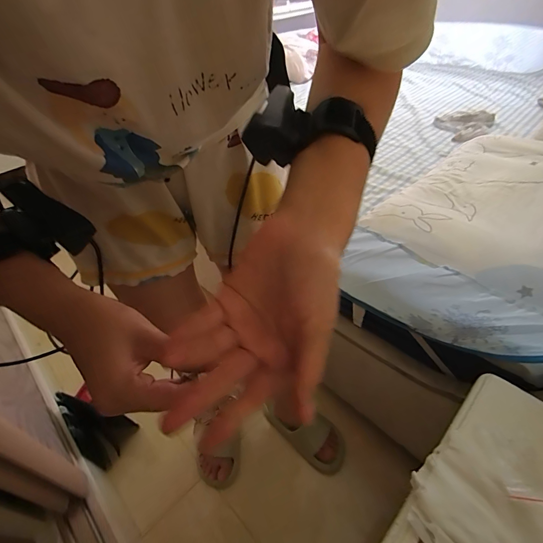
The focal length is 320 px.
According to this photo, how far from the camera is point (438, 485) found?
35.0cm

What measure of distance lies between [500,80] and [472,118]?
0.58 metres

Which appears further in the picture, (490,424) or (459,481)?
(490,424)

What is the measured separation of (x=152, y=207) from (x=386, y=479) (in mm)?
1328

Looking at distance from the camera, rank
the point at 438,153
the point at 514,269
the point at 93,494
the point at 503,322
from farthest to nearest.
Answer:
the point at 438,153, the point at 93,494, the point at 514,269, the point at 503,322

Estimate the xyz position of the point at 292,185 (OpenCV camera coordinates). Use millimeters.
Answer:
(15, -64, 239)

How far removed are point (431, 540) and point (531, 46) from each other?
2.00 metres

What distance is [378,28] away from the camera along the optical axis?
219mm

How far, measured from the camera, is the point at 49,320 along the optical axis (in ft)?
0.80

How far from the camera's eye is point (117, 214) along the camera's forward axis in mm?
406

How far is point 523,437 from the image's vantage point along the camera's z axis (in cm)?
38.5

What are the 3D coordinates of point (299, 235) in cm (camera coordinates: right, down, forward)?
(1.8, -2.3, 20.8)

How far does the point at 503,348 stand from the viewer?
46.9 cm

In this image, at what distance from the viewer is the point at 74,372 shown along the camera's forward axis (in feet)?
3.60

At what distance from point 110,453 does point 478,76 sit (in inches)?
83.18

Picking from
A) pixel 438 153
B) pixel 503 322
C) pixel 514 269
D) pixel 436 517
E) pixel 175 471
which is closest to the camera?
pixel 436 517

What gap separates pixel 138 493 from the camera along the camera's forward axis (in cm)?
83.1

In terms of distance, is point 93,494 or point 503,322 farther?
point 93,494

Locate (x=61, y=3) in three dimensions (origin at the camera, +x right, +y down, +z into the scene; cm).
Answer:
(-8.2, -10.4, 12.6)

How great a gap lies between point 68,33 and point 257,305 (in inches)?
6.34

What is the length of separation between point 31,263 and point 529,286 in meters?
0.61

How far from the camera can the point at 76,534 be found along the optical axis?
2.104 feet
